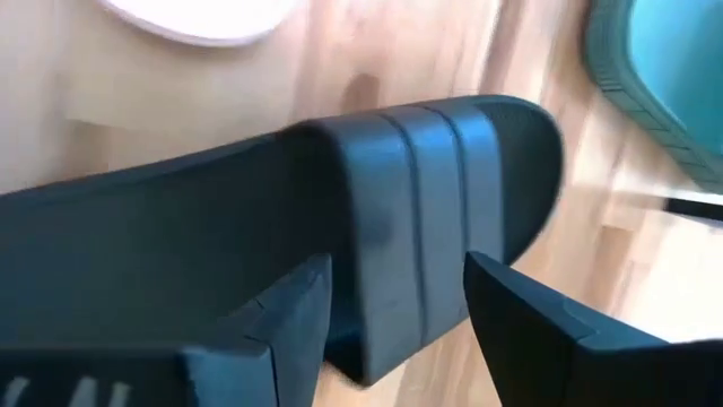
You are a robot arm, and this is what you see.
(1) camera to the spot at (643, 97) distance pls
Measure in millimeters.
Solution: 217 mm
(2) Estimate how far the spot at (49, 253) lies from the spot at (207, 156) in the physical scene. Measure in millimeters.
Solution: 64 mm
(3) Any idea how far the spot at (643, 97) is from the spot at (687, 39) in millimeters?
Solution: 42 mm
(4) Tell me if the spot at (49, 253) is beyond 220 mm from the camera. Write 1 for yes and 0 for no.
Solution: 0
